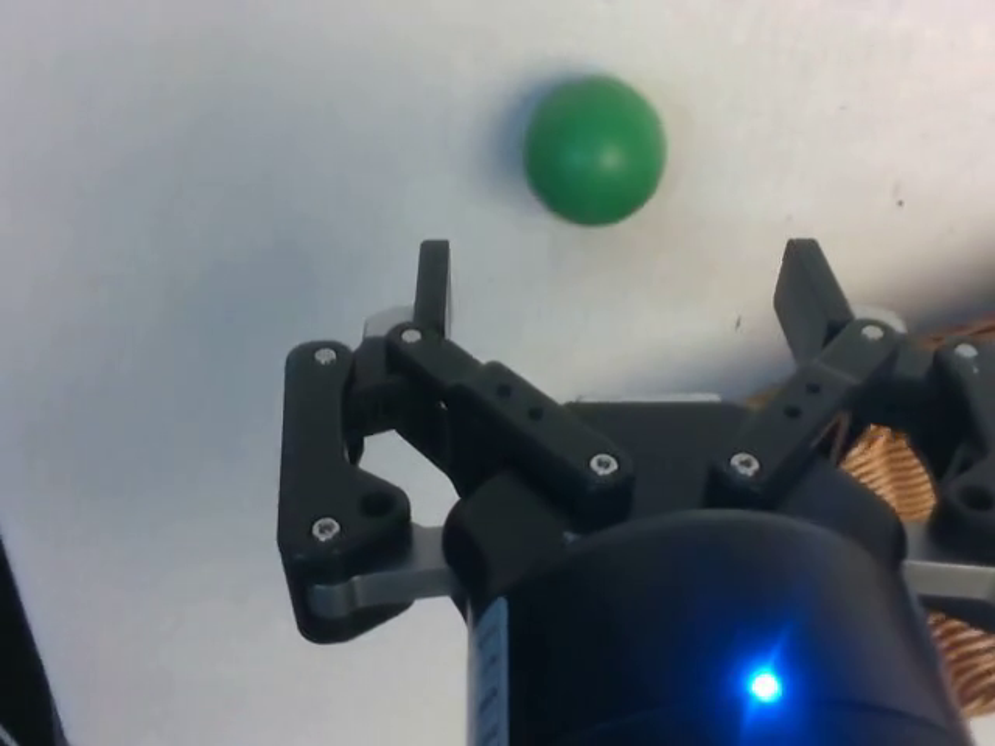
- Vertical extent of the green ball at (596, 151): 4.3 cm.
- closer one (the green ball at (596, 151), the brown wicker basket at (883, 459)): The green ball.
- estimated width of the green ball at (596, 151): 4.0 cm.
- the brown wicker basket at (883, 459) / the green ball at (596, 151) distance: 20.0 cm.
